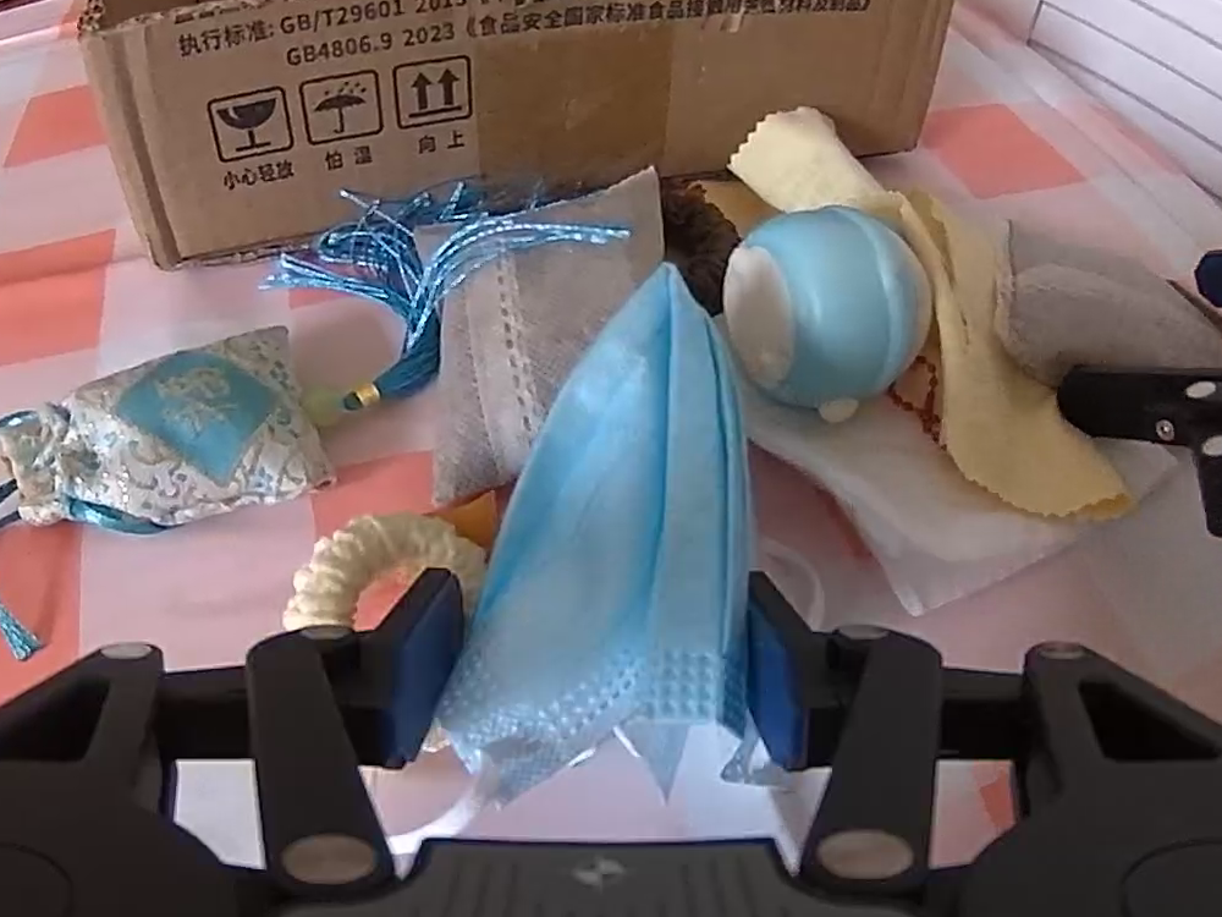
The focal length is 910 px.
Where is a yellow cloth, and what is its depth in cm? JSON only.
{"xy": [987, 338], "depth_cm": 21.0}
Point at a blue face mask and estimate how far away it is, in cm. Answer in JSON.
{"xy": [633, 484], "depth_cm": 13.3}
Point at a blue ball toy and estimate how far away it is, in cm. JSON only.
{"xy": [829, 319], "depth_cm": 18.6}
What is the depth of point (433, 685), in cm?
11.4
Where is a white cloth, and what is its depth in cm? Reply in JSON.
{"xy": [951, 521], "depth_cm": 17.7}
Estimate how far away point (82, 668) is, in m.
0.080
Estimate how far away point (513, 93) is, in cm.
23.1
